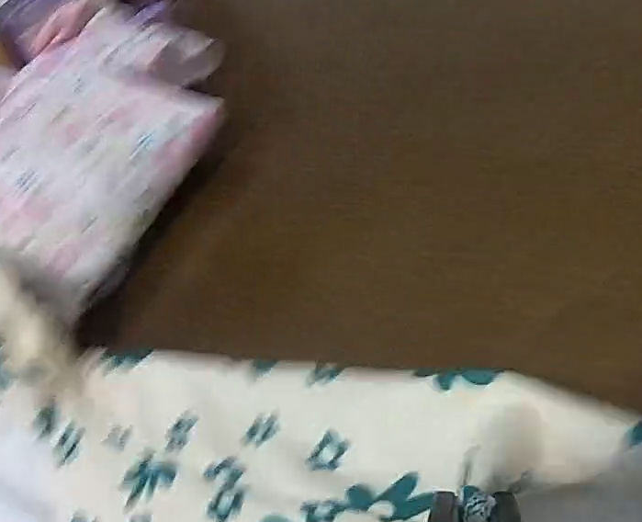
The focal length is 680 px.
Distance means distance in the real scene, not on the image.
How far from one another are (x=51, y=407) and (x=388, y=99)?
20.0 centimetres

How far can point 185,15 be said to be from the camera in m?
0.528

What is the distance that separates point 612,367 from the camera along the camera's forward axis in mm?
183

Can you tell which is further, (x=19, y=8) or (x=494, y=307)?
(x=19, y=8)

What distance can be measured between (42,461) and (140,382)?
0.058 meters

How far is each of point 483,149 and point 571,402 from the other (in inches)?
5.14

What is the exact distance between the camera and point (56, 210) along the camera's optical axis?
0.308 meters

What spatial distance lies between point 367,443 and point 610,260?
0.317 feet

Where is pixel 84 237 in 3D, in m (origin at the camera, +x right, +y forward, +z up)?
(-0.110, 0.308, 0.013)

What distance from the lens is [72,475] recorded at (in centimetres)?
23.9

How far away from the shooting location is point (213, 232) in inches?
12.19

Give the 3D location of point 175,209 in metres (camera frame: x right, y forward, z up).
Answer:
(-0.073, 0.338, 0.026)

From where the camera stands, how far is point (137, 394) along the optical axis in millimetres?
246

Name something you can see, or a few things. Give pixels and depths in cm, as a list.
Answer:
- flowered cloth (311,465): 19.8 cm

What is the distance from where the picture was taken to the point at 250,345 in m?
0.255

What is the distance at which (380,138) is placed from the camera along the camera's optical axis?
300 millimetres

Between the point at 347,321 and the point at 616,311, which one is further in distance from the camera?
the point at 347,321

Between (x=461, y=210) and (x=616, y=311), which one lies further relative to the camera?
(x=461, y=210)
